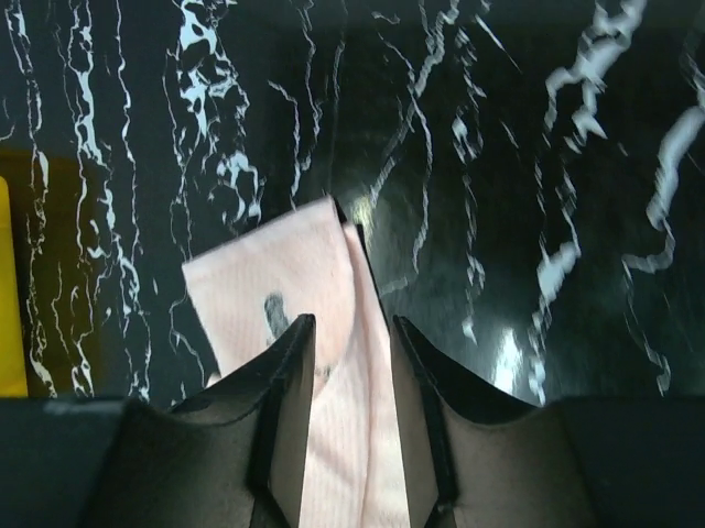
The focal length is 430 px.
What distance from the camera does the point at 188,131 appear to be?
0.273 m

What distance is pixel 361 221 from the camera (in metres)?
0.243

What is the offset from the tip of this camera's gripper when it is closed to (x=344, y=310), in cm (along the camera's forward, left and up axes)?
(9.9, 0.6, -0.5)

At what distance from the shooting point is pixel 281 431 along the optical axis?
7.5 cm

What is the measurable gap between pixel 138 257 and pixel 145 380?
0.100 metres

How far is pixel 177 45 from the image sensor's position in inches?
10.35

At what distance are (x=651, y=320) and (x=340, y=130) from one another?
0.595ft

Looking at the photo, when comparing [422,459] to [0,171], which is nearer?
[422,459]

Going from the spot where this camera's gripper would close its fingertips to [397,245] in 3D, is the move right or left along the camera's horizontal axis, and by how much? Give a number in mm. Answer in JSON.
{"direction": "right", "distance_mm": 24}

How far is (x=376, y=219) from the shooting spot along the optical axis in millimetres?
240

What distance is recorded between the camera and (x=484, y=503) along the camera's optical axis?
0.049 meters

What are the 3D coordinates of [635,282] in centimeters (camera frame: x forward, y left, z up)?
(19.9, -13.0, -0.6)

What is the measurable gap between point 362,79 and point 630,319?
0.179m

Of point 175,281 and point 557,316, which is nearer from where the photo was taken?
point 557,316

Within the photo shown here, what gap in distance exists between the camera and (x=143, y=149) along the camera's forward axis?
290 millimetres

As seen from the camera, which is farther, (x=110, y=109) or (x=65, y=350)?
(x=65, y=350)

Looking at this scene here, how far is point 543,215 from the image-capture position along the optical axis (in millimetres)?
208

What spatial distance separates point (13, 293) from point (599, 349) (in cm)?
44.9

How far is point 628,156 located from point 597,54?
1.83 inches

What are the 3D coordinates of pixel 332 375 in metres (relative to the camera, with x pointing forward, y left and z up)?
(0.255, 0.015, -0.063)

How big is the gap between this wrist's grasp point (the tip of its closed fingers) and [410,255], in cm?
9.7

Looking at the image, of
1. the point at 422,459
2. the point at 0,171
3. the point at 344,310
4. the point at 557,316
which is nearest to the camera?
the point at 422,459

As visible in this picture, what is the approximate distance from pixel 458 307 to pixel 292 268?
0.099 meters

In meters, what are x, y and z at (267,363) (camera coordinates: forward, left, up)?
(0.100, 0.021, -0.022)

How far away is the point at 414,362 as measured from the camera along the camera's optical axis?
10.0 cm

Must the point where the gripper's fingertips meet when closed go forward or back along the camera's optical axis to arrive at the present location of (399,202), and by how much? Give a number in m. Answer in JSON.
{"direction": "forward", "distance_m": 0.084}

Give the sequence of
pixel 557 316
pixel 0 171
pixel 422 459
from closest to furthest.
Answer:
1. pixel 422 459
2. pixel 557 316
3. pixel 0 171
